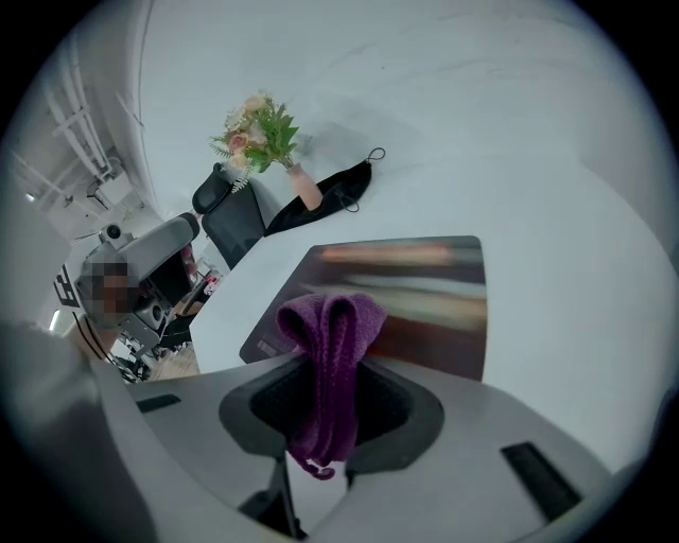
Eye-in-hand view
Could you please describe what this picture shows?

A gripper holds a folded piece of fabric above a dark mat on a white table, with a vase of flowers, an office chair and a room with other equipment beyond.

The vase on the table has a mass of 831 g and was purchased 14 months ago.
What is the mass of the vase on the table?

The mass of the vase is 831 g.

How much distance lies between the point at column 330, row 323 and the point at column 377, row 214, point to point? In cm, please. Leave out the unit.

22.1

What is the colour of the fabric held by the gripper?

The fabric is purple.

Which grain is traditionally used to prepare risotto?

Short-grain rice, such as Arborio

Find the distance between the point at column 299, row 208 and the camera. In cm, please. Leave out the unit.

49.5

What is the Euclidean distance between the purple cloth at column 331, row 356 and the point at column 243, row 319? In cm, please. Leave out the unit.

21.6

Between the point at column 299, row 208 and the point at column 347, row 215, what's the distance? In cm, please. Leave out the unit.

25.4

